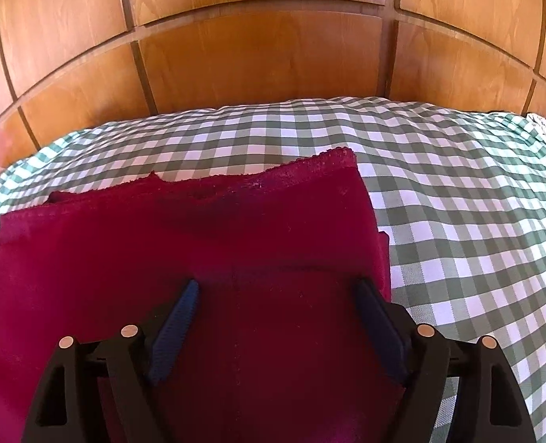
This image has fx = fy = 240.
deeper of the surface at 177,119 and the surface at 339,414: surface at 177,119
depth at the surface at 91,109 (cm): 34.3
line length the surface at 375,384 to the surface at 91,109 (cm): 54.8
